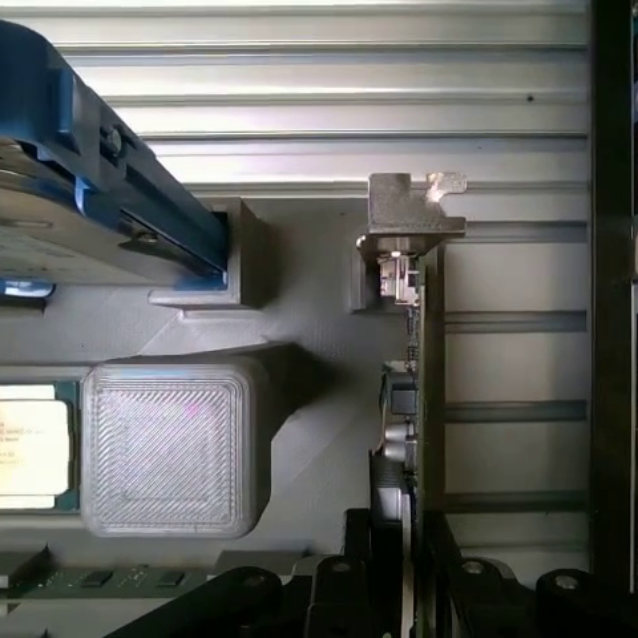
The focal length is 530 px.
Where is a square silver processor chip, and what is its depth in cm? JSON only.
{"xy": [17, 444], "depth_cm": 20.3}
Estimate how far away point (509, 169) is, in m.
0.230
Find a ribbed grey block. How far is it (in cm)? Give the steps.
Pixel: (165, 444)
Edge pixels: (175, 358), (175, 537)
Size in the image = 537 - 358 = 179 px
Physical size ≈ 2.8 cm
Distance = focal length · physical size / size in the image = 530 · 2.8 / 179 = 8.3 cm
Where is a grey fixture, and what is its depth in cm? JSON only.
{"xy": [290, 334], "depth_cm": 22.2}
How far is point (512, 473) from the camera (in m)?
0.227
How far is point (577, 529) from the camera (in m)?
0.226
